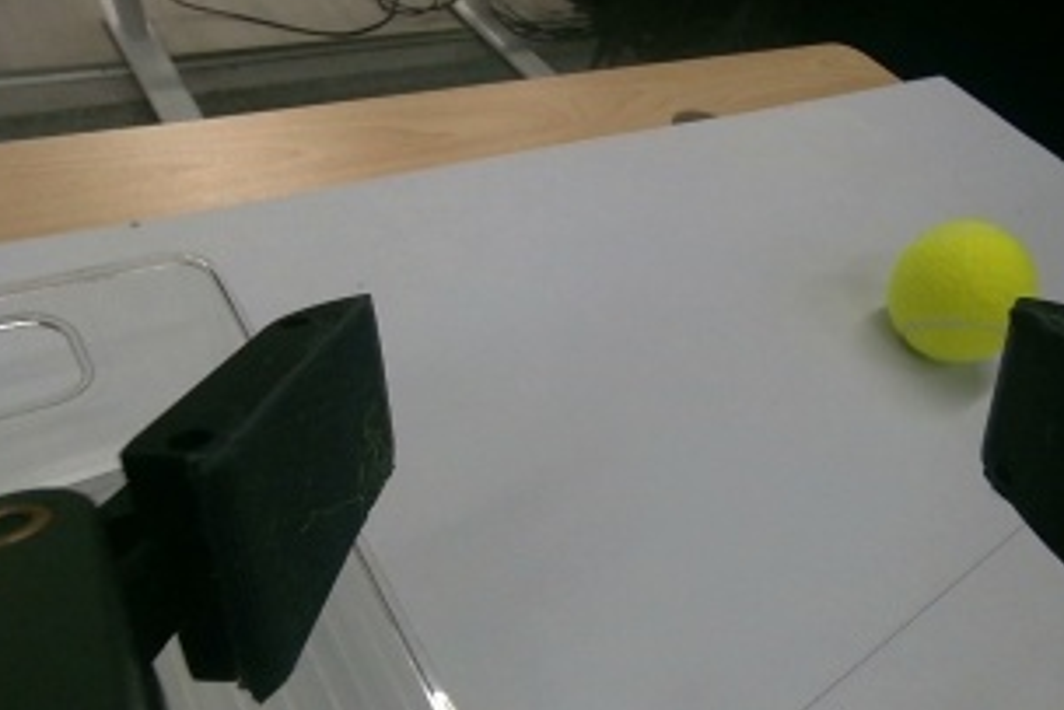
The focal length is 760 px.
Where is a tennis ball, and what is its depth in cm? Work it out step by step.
Location: (964, 271)
Edges: (920, 352), (996, 226)
Size in pixels = sqrt((996 - 920)^2 + (352 - 226)^2) = 147 px
Physical size: about 6.5 cm
Depth = focal length * physical size / size in pixels = 760 * 6.5 / 147 = 33.6 cm
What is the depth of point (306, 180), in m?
0.39
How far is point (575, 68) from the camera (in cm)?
197.6
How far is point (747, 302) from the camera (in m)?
0.37
